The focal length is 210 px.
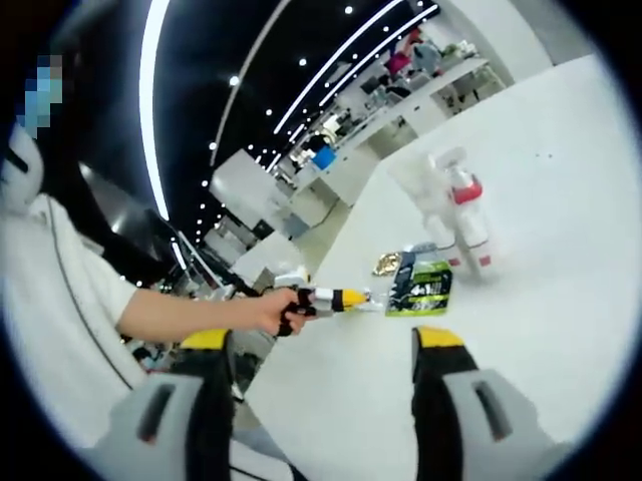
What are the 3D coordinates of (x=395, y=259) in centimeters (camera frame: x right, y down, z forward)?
(15.3, 4.4, 41.9)

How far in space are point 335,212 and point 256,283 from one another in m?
2.23

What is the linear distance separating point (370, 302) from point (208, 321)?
303 mm

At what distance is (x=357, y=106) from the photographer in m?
4.38

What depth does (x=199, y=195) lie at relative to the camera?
4.51m

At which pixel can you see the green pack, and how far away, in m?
(421,285), 0.313 m

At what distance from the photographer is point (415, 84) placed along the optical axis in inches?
94.06

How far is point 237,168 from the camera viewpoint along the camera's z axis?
13.390 ft

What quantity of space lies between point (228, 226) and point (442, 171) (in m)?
5.12

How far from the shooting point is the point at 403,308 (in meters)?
0.31

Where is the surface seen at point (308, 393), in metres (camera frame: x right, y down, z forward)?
(-0.026, 0.288, 0.310)

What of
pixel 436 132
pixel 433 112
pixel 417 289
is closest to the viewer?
pixel 417 289

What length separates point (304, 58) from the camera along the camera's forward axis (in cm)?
296.0

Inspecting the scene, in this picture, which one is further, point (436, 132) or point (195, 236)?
point (195, 236)

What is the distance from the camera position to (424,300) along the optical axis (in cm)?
28.6

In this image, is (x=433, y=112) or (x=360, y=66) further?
(x=360, y=66)

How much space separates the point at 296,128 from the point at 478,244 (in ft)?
17.40

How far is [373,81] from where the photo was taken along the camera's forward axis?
3857 millimetres
